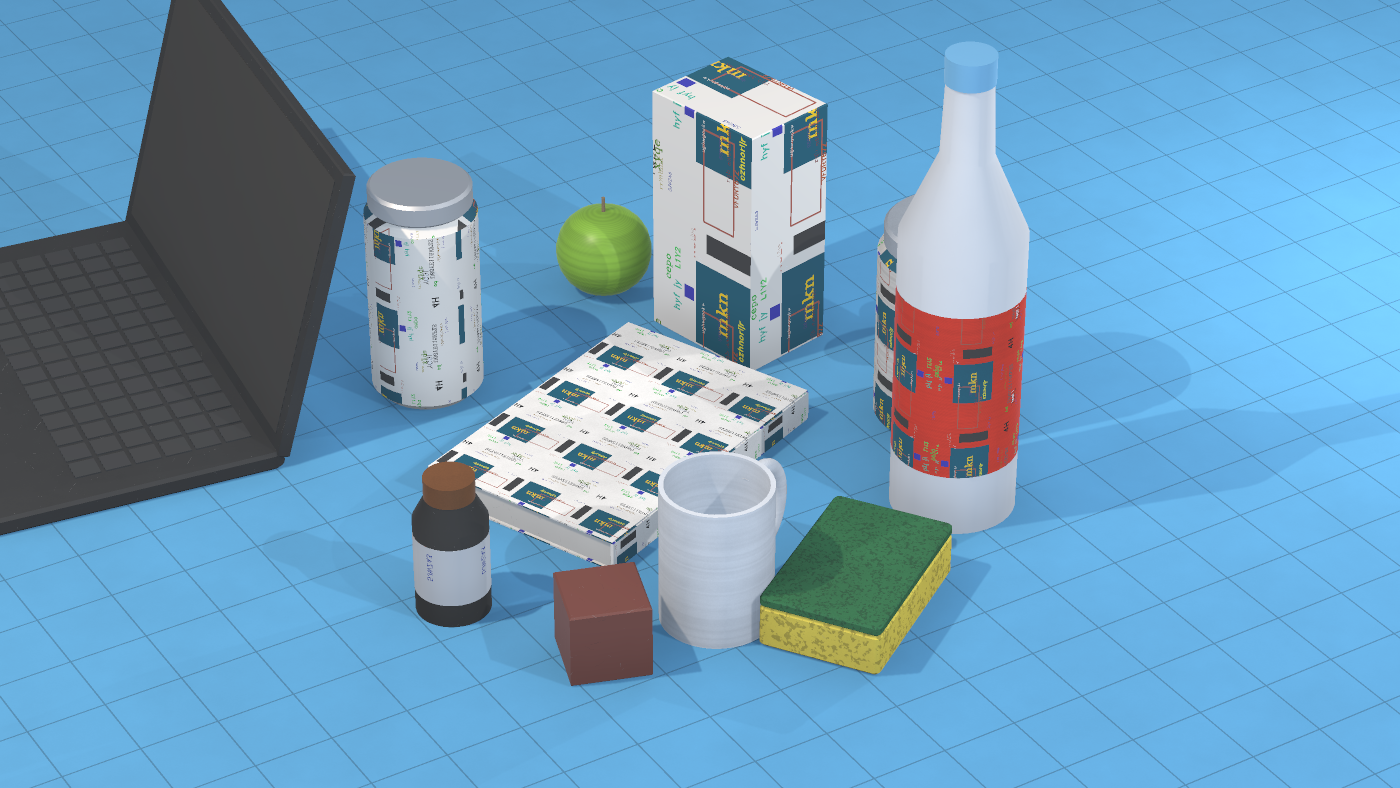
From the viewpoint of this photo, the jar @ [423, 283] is 7.7 ft away.
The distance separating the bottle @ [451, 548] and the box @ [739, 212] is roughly 1.1 ft.
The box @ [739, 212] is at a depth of 7.8 ft.
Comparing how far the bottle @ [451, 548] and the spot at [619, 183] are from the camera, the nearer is the bottle @ [451, 548].
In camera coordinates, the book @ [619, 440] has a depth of 7.6 ft.
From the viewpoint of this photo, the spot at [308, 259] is 7.5 ft away.
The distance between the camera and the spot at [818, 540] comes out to 7.3 ft.
